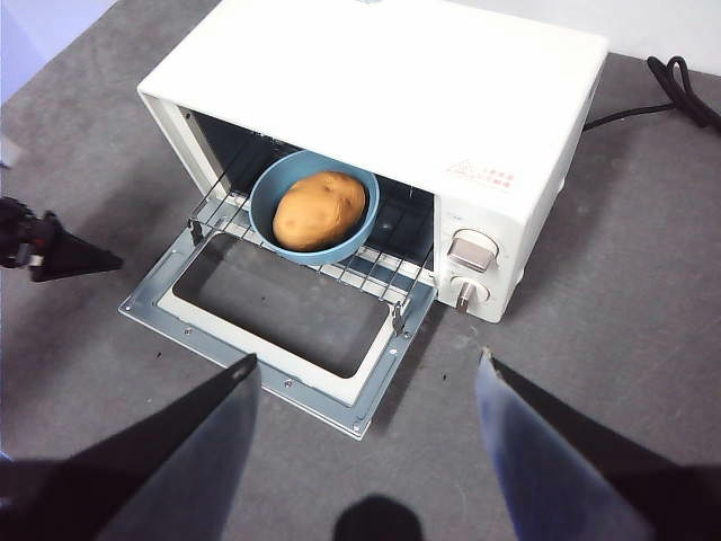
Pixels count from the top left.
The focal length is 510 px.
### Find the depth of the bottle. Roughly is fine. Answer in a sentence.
I don't see any bottle in this image.

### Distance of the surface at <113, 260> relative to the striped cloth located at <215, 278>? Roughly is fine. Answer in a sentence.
I don't see any striped cloth in this image.

